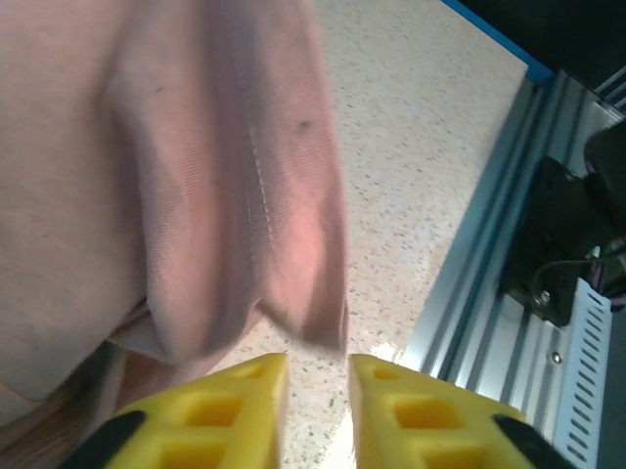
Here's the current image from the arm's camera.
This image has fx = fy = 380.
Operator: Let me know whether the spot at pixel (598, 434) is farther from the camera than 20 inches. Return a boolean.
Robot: False
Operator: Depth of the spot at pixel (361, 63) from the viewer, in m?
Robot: 0.41 meters
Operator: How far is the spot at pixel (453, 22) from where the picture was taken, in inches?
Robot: 20 inches
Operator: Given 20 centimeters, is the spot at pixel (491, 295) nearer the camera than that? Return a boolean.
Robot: False
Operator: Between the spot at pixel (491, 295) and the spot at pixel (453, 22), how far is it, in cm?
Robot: 39 centimeters
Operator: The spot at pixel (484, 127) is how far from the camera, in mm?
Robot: 429 millimeters
